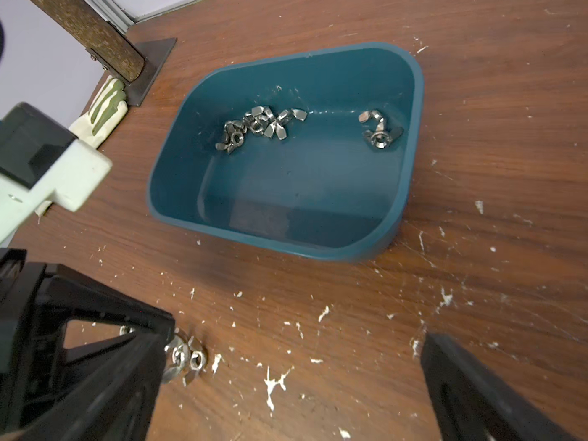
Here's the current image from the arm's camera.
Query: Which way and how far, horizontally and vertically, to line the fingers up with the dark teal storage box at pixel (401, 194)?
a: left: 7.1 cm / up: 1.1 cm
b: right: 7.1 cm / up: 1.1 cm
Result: b
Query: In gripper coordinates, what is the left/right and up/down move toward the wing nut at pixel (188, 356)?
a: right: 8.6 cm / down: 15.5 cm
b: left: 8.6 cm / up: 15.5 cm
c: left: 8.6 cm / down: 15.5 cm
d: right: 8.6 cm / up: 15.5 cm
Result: c
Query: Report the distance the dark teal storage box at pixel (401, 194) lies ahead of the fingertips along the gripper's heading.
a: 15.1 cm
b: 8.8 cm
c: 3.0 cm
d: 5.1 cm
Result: b
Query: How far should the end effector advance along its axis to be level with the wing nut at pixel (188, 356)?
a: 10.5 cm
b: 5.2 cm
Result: a
